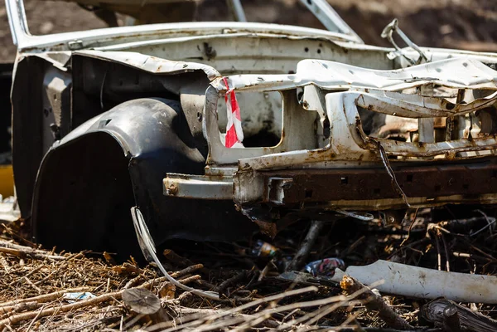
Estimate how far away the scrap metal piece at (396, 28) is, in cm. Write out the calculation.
Endpoints: (387, 25), (418, 64)
Physical size ~ 31.9 cm
Size in pixels = sqrt((418 - 387)**2 + (64 - 25)**2) = 50 px
Focal length ~ 1450 px
Distance from the camera = focal length * physical size / size in pixels = 1450 * 31.9 / 50 = 925.1 cm
